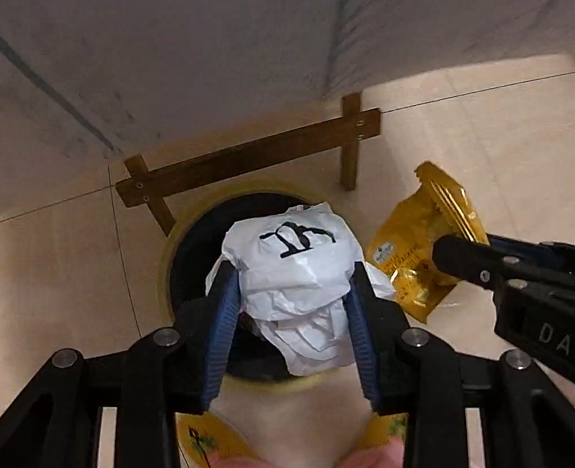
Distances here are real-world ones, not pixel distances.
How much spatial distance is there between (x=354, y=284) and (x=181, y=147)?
683 mm

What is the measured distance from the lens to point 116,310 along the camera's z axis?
66.3cm

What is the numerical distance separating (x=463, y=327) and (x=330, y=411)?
0.33 metres

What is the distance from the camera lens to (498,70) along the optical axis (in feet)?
2.32

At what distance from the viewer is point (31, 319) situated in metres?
0.65

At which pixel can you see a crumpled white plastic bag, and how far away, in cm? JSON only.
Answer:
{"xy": [297, 274], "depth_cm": 10.5}

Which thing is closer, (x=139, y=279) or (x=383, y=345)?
(x=383, y=345)

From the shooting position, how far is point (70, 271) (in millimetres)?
667

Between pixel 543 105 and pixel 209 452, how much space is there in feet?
3.66

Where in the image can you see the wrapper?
(423, 251)

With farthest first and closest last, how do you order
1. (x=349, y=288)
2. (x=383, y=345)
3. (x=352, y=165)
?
1. (x=352, y=165)
2. (x=349, y=288)
3. (x=383, y=345)

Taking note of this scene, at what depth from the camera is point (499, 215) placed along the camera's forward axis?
26.02 inches

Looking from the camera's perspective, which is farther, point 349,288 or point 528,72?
point 528,72

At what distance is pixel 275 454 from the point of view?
631 mm

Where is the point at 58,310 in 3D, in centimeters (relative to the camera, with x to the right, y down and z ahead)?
(-51.1, 19.6, 65.4)

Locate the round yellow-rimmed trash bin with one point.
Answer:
(181, 240)

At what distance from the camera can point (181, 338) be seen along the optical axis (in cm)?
8.0

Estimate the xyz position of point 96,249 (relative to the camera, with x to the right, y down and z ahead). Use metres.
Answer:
(-0.412, 0.049, 0.677)

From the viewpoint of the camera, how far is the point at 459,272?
0.17 meters

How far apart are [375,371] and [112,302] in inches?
28.14
